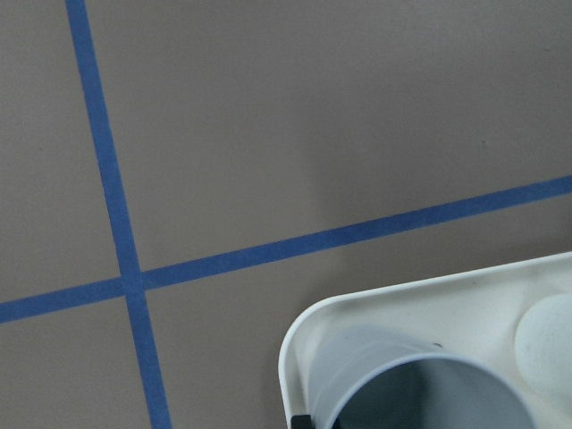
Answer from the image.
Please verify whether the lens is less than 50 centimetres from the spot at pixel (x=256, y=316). Yep.
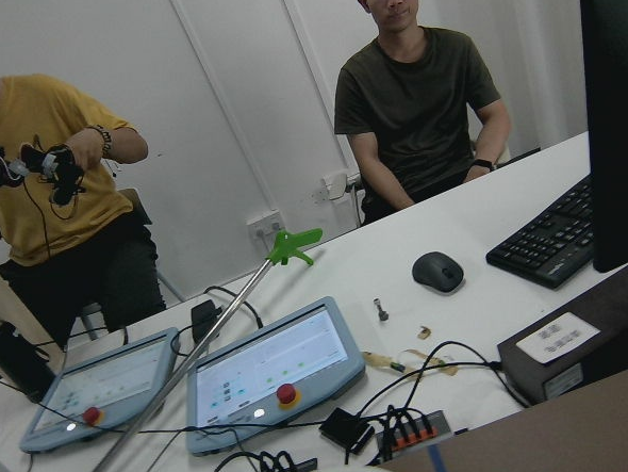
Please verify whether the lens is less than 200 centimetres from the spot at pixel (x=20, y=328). Yep.
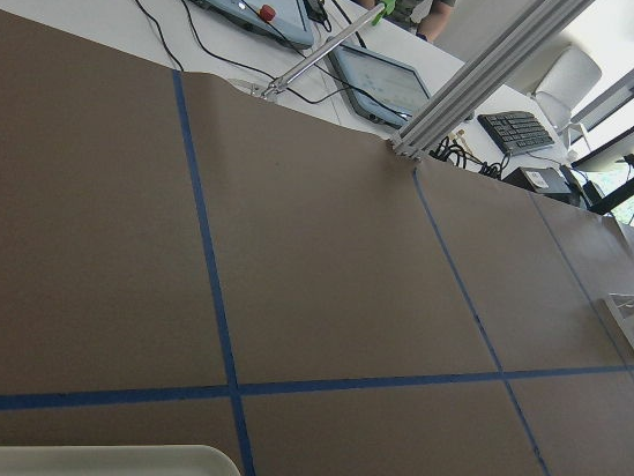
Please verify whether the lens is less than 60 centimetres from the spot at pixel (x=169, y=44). Nope.
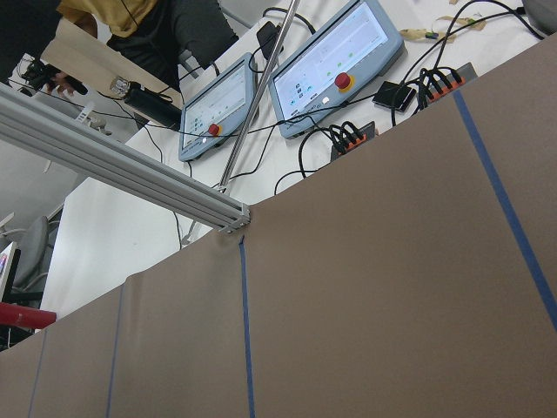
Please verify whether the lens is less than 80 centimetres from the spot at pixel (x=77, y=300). Nope.
